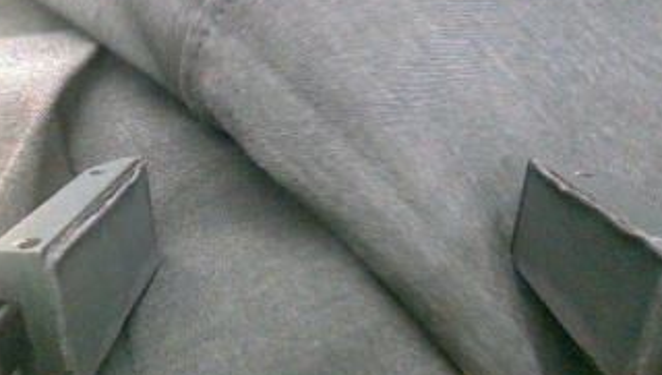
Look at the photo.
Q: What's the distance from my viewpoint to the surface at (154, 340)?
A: 9.5cm.
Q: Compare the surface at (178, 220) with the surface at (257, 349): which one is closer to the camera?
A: The surface at (257, 349).
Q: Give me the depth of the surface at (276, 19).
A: 11.0cm.
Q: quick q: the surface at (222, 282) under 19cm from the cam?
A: Yes.
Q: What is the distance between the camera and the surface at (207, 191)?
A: 12.1cm.
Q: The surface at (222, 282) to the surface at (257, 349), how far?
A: 1.9cm.
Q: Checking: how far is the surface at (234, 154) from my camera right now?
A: 12.6cm.
